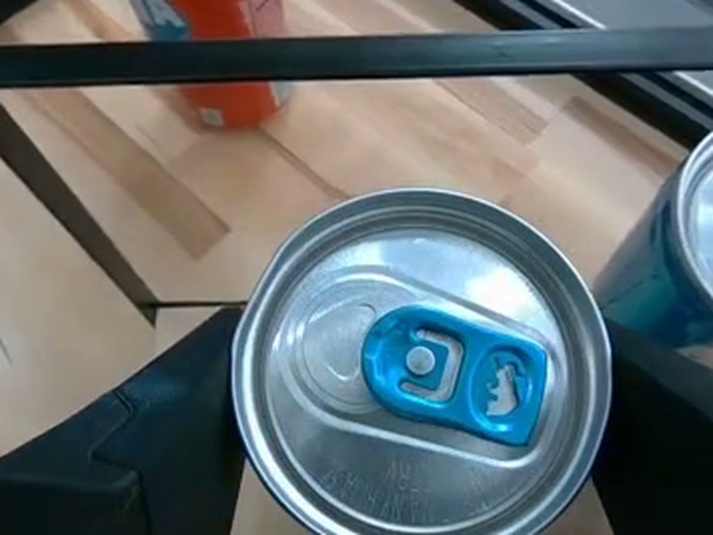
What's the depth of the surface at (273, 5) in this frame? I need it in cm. Approximately 28.4 cm.
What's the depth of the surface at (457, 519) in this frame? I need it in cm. Approximately 8.4 cm.
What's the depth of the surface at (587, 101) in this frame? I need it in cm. Approximately 33.7 cm.
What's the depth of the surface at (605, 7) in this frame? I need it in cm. Approximately 145.6 cm.
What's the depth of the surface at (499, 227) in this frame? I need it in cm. Approximately 9.6 cm.
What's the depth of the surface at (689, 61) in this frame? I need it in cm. Approximately 12.4 cm.
